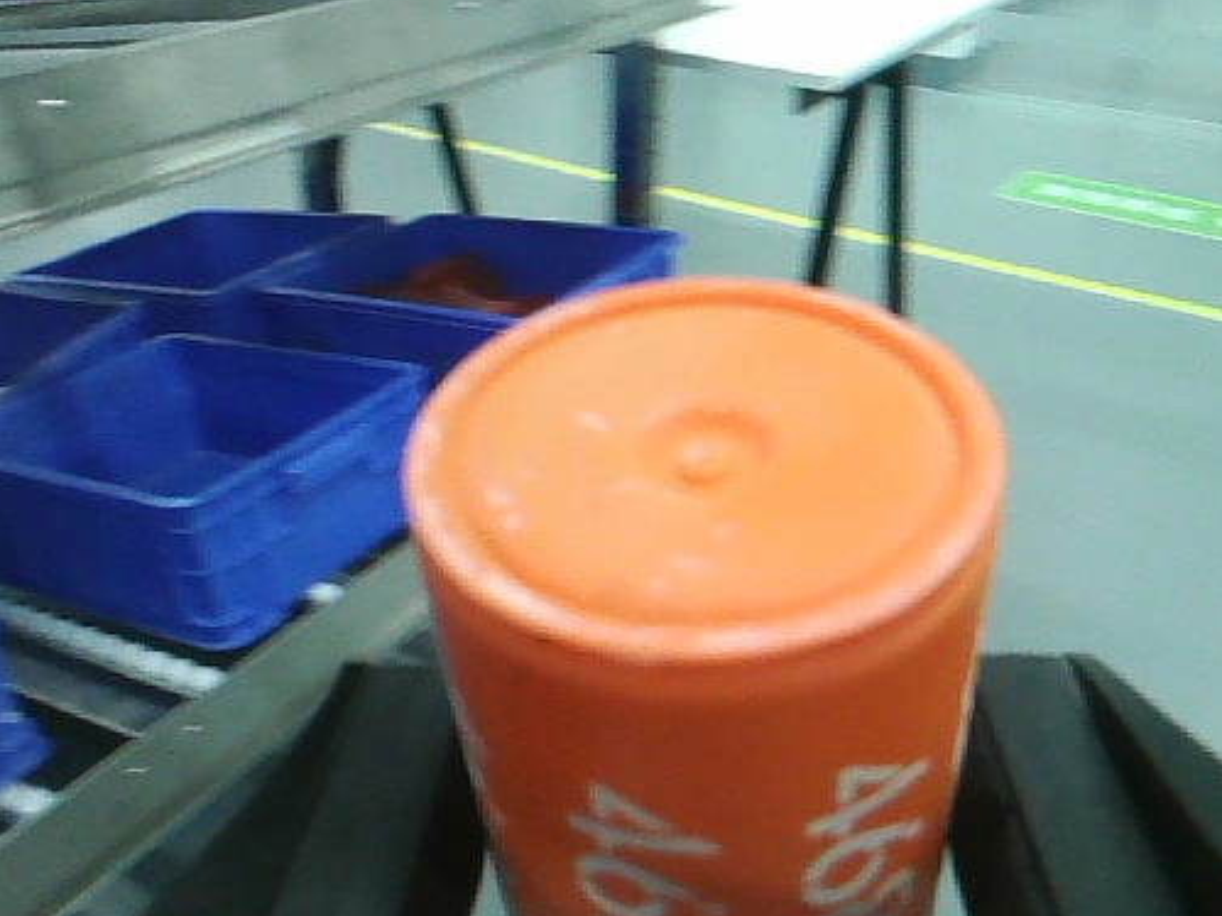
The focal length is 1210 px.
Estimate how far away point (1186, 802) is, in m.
0.086
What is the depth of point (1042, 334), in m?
2.400
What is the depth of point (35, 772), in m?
1.065
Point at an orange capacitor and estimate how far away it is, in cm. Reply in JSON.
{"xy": [704, 574], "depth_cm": 8.0}
